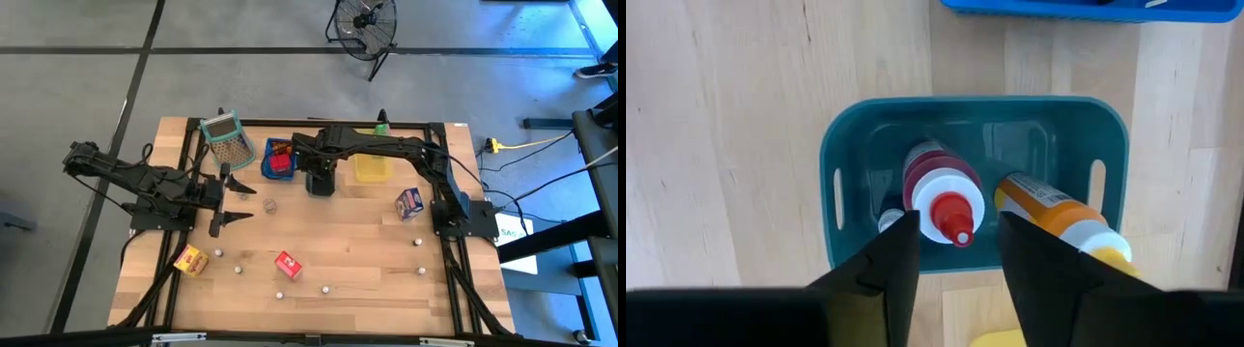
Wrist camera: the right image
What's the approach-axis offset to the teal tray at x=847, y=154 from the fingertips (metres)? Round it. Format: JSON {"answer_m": 0.08}
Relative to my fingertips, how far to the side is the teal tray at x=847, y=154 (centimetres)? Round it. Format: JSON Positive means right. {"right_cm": -6}
